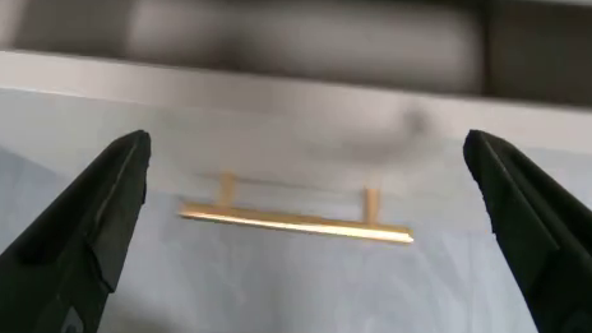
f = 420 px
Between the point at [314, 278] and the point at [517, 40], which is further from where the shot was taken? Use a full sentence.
For the point at [517, 40] versus the point at [314, 278], the deeper object is the point at [314, 278].

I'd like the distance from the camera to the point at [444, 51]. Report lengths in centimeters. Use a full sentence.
In camera coordinates, the point at [444, 51] has a depth of 35.8 centimetres.

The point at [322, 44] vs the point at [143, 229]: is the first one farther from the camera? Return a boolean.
False

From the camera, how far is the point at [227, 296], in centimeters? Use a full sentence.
The image puts the point at [227, 296] at a depth of 65.1 centimetres.

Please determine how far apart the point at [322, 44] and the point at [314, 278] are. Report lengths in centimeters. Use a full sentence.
The actual distance between the point at [322, 44] and the point at [314, 278] is close to 41.4 centimetres.

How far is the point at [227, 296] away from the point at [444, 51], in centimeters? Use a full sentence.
As the crow flies, the point at [227, 296] to the point at [444, 51] is 48.0 centimetres.

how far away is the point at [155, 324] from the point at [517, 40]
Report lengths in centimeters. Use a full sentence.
The Euclidean distance from the point at [517, 40] to the point at [155, 324] measures 60.6 centimetres.

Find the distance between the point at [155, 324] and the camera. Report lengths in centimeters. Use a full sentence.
The range from the camera to the point at [155, 324] is 64.0 centimetres.

